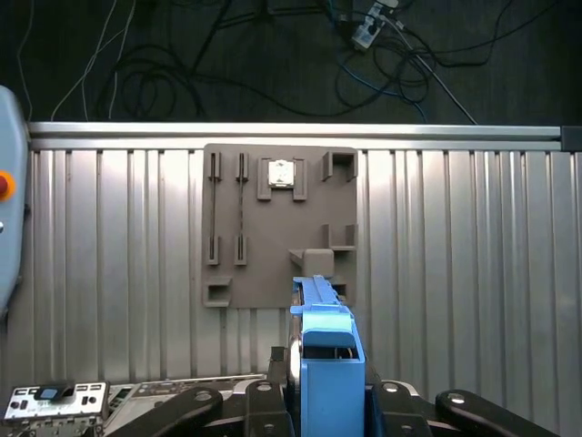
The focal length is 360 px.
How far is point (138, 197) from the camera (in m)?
0.47
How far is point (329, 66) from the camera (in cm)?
130.2
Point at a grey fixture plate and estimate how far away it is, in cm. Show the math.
Position in the image: (273, 227)
Edge pixels: (278, 308), (281, 146)
Span in pixels = sqrt((281 - 278)^2 + (308 - 146)^2) = 162 px
Real span: about 21.4 cm
Distance = focal length * real span / span in pixels = 360 * 21.4 / 162 = 47.6 cm
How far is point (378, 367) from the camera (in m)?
0.49
